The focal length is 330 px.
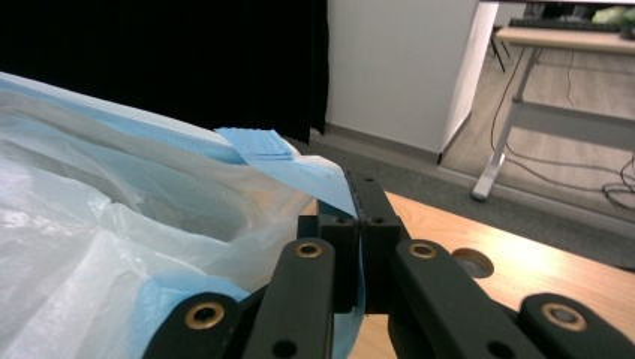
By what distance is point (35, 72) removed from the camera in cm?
91.6

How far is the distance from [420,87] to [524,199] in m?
0.744

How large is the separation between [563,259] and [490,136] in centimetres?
192.0

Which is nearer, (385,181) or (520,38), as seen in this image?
(520,38)

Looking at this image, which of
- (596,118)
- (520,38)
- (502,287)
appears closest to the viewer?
(502,287)

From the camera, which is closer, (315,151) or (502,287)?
(502,287)

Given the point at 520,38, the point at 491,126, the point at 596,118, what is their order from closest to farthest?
1. the point at 520,38
2. the point at 596,118
3. the point at 491,126

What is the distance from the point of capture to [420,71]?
1626 mm

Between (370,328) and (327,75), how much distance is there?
1.714 metres

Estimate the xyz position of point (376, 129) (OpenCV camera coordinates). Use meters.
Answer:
(0.350, -0.290, 1.905)

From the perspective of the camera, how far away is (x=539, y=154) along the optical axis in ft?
6.282

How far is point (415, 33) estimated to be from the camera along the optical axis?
5.098 ft

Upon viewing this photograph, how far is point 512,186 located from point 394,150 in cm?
63.3

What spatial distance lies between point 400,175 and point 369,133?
365 millimetres

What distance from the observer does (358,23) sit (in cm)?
167.0

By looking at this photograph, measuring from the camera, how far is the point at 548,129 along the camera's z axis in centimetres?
153.4

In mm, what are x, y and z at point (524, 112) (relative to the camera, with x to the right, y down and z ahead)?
(999, -317, 1552)

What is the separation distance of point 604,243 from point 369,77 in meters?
1.289

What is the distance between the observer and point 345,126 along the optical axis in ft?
6.580

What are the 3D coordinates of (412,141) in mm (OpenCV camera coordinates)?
(536, -211, 1824)

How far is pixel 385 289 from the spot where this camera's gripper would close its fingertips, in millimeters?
40

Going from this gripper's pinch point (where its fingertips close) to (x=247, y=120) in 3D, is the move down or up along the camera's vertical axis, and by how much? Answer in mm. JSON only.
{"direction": "up", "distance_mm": 302}

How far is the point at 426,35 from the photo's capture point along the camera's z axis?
1.536m

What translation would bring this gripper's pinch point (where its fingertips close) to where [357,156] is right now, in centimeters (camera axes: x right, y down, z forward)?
(22.4, -13.7, 177.3)

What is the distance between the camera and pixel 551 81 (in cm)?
309.5

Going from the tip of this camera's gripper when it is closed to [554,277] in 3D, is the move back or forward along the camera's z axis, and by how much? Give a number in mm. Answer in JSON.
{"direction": "forward", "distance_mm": 265}
